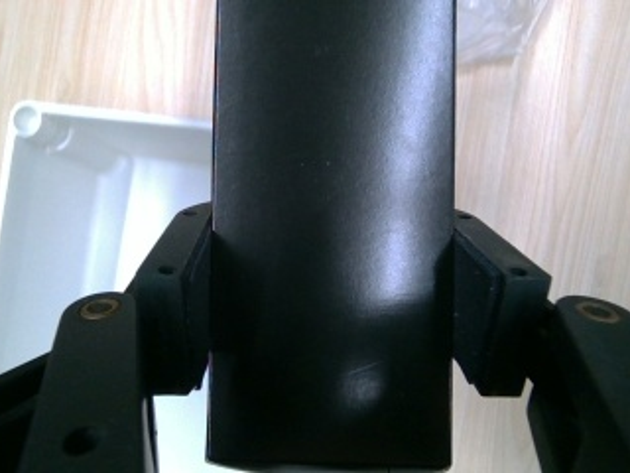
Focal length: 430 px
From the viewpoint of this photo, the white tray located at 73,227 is 27.9 centimeters away.
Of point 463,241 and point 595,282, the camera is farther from point 595,282.
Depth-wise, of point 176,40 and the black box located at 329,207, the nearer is the black box located at 329,207.
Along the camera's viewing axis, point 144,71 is 30.3 centimeters out.
